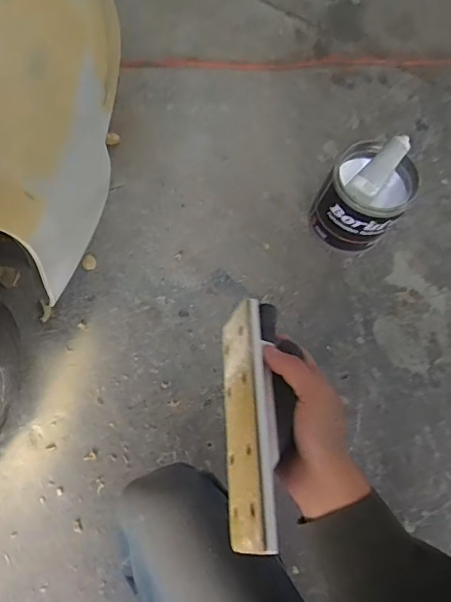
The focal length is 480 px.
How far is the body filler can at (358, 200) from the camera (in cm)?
89.1
